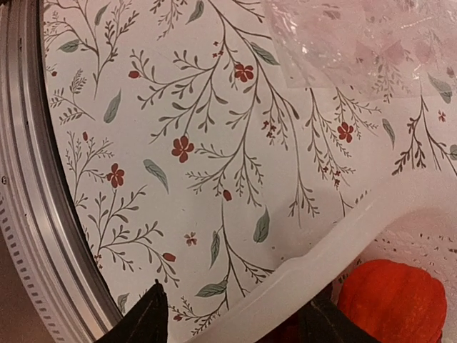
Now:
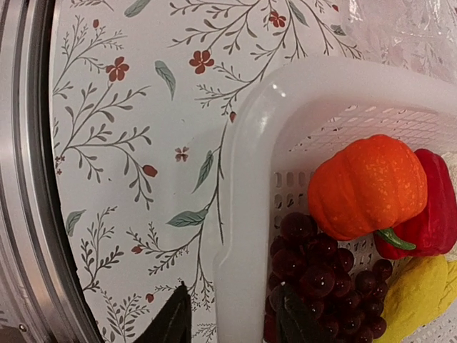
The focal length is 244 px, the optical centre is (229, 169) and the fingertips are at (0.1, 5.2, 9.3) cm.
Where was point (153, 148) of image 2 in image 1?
[166, 239]
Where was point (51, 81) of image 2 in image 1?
[69, 195]
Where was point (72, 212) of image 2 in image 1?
[120, 295]
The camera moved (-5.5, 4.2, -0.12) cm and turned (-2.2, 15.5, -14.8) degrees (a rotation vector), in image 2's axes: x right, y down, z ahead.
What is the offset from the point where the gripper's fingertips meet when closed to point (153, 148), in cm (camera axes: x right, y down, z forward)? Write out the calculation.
Match in image 1: (166, 239)
Lens distortion: small
Without the rotation = (166, 239) rotated by (2.2, -15.5, 14.8) degrees = (73, 208)
Disparity in x = 73 - 153 = -80 px
Pixels from centre = 73 - 229 = -156 px
Depth = (focal length * move right - pixels from centre * move ahead) / disparity = (244 * (-5.5) - (-156) * (-0.12)) / (-80) = (-1342 - 18.72) / (-80) = -1360.72 / (-80) = 17.0 cm
Right of the camera ~ -5.5 cm
Down from the camera ~ -1.5 cm
Offset = (right, down, depth) - fingertips = (-5.5, -1.5, 17.0) - (0.1, 5.2, 9.3) = (-5.6, -6.7, 7.7) cm
Would the fingertips close on that exact spot? no
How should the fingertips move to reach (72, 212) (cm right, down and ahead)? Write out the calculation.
Match in image 1: (120, 295)
Lens distortion: too large to triangulate
Depth ~ 15.8 cm
Right of the camera ~ -12.0 cm
Down from the camera ~ 3.3 cm
Offset = (right, down, depth) - fingertips = (-12.0, 3.3, 15.8) - (0.1, 5.2, 9.3) = (-12.1, -1.9, 6.5) cm
Would the fingertips close on that exact spot? no
